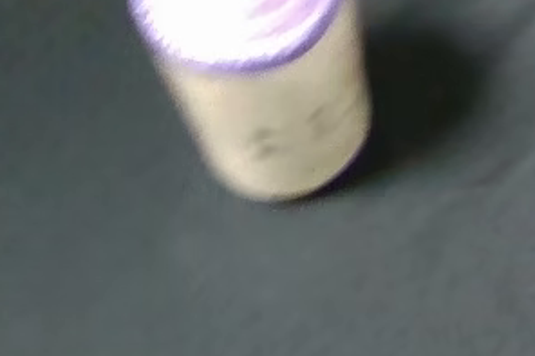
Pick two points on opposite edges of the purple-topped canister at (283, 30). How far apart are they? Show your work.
Real span ~ 7.0 cm
Opposite edges: (147, 44), (361, 23)
Span in the image = sqrt((361 - 147)**2 + (44 - 23)**2) = 215 px
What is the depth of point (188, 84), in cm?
34.1
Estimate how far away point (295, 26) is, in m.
0.319
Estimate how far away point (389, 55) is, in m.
0.436
